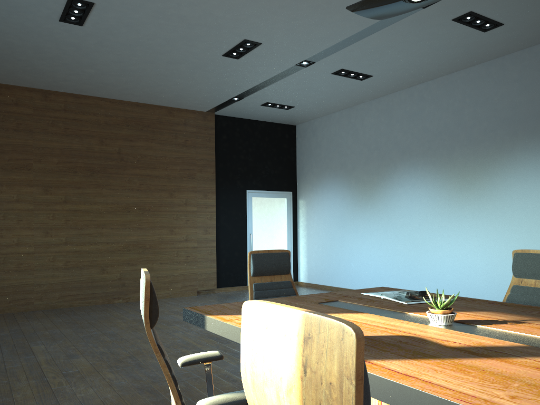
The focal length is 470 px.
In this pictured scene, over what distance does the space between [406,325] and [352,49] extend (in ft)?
16.1

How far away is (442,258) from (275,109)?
435 centimetres

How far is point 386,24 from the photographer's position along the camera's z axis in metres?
5.56

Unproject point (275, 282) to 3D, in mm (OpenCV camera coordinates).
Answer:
(45, 480, 3812)

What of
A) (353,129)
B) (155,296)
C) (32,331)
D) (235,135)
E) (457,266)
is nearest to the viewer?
(155,296)

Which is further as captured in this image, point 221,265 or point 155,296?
point 221,265

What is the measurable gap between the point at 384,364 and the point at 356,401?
3.13ft

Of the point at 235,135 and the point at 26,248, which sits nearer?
the point at 26,248

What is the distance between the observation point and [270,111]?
9.51m

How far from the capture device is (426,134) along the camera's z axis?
7.74 meters

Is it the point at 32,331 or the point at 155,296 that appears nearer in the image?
the point at 155,296

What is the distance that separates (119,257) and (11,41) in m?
3.93

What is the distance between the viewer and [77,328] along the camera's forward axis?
6.28 m

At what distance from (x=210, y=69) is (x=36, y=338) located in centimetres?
441

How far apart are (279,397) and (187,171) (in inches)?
337

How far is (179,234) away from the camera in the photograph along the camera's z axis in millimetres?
9146

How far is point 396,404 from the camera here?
148 cm

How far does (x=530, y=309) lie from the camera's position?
2759 millimetres

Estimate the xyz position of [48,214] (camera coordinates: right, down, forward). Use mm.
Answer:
(-3741, -156, 7900)

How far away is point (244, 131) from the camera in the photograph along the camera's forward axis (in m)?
10.1

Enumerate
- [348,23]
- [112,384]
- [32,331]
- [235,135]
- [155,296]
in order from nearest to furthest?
[155,296]
[112,384]
[348,23]
[32,331]
[235,135]

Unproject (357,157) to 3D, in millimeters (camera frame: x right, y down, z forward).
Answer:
(1707, -1294, 9135)

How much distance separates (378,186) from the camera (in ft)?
28.4
